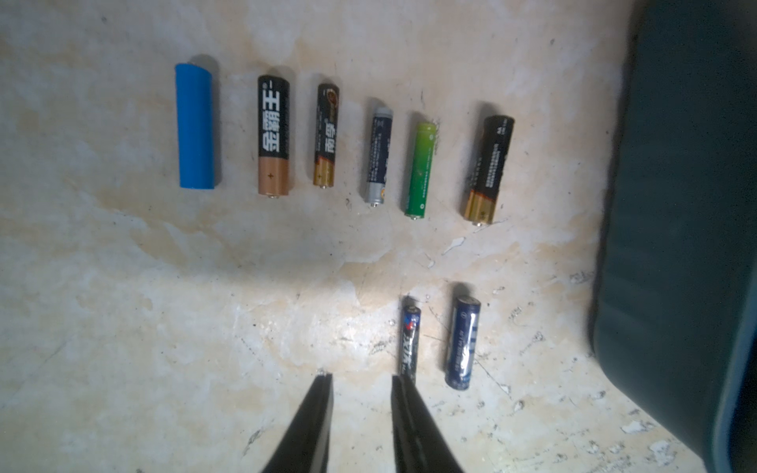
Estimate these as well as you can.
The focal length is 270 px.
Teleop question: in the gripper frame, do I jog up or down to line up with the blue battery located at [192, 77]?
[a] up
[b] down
a
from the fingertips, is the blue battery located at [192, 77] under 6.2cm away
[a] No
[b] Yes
a
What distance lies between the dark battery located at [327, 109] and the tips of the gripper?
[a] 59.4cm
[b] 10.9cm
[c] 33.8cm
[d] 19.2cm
b
